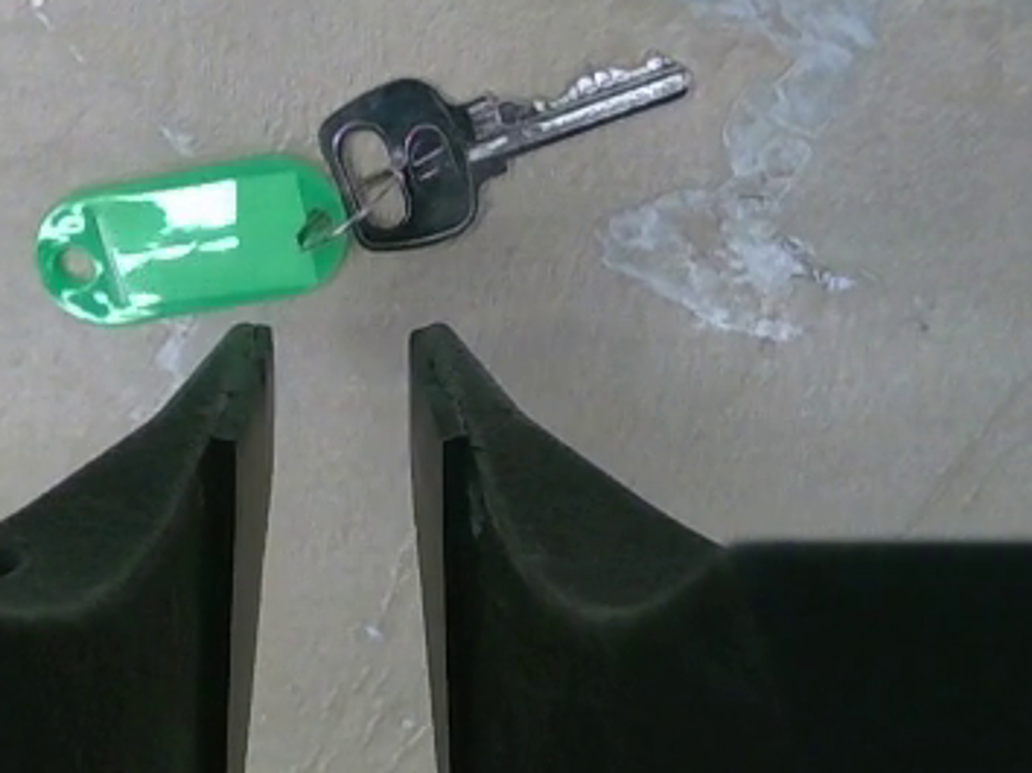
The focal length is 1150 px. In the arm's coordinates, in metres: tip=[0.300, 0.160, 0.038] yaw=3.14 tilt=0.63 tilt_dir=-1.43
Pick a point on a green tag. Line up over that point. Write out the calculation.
Green tag: pixel (217, 234)
Where the gripper would land: (360, 285)
Offset right in the image: about -0.021 m
Offset up in the image: about 0.008 m
Image right, in the arm's axes = (cos(yaw), sin(yaw)) = (cos(3.14), sin(3.14)) = (-1.000, 0.002)
Image up, in the arm's axes = (-sin(yaw), cos(yaw)) = (-0.002, -1.000)
Move = offset right * image right + offset up * image up = -0.021 * (-1.000, 0.002) + 0.008 * (-0.002, -1.000) = (0.021, -0.008) m
Goal = tip + move = (0.300, 0.160) + (0.021, -0.008) = (0.321, 0.152) m
Distance to move = sqrt(0.021^2 + (-0.008)^2) = 0.022 m
Already lined up (within 0.02 m)? 0.022 >= 0.02, so no
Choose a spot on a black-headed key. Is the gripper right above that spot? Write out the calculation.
Black-headed key: pixel (450, 147)
Where the gripper would land: (360, 285)
Offset right in the image: about 0.013 m
Offset up in the image: about 0.022 m
Image right, in the arm's axes = (cos(yaw), sin(yaw)) = (cos(3.14), sin(3.14)) = (-1.000, 0.002)
Image up, in the arm's axes = (-sin(yaw), cos(yaw)) = (-0.002, -1.000)
Move = offset right * image right + offset up * image up = 0.013 * (-1.000, 0.002) + 0.022 * (-0.002, -1.000) = (-0.013, -0.022) m
Goal = tip + move = (0.300, 0.160) + (-0.013, -0.022) = (0.287, 0.138) m
Distance to move = sqrt((-0.013)^2 + (-0.022)^2) = 0.026 m
Lined up (within 0.02 m)? 0.026 >= 0.02, so no
